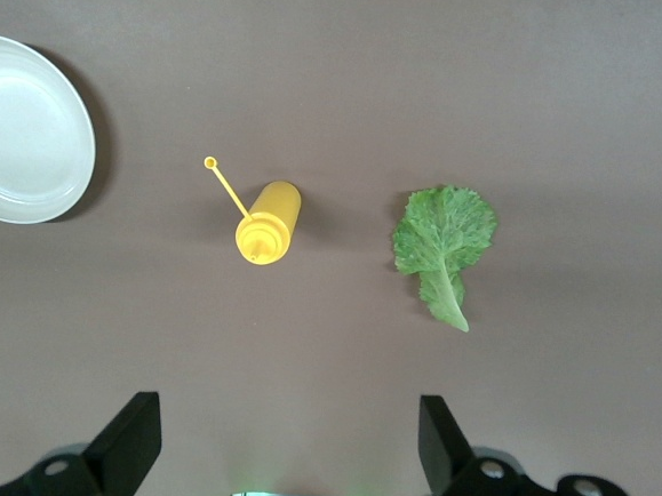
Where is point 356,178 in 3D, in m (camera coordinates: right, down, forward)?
(0.028, -0.079, 0.506)

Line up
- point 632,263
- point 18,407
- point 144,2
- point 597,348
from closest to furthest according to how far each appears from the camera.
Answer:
point 144,2, point 632,263, point 597,348, point 18,407

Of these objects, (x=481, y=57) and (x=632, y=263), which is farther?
(x=632, y=263)

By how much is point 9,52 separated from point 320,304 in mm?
437

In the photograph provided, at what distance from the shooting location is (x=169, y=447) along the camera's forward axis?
640 millimetres

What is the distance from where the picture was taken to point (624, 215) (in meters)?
0.517

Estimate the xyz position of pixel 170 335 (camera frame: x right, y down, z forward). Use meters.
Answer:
(-0.210, 0.115, 0.576)

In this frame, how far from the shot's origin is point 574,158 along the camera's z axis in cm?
49.6

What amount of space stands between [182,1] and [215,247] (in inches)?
10.54

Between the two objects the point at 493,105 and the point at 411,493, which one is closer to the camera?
the point at 493,105

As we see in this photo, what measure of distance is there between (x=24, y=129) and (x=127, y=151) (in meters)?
0.114

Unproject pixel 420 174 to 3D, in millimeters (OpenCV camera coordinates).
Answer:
(101, -84, 504)

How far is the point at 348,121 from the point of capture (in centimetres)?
48.4

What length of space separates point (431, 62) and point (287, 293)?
1.025 ft

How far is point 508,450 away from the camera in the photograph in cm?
63.5

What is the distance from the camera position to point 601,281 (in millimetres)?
546

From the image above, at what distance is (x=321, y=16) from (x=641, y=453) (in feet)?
2.360

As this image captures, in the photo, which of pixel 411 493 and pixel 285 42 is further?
pixel 411 493

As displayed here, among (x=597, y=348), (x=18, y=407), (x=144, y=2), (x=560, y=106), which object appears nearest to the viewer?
(x=144, y=2)

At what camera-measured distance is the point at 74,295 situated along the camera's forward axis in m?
0.558

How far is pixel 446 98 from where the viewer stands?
47.6cm

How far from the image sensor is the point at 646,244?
0.529 meters

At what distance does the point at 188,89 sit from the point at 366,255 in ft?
0.903
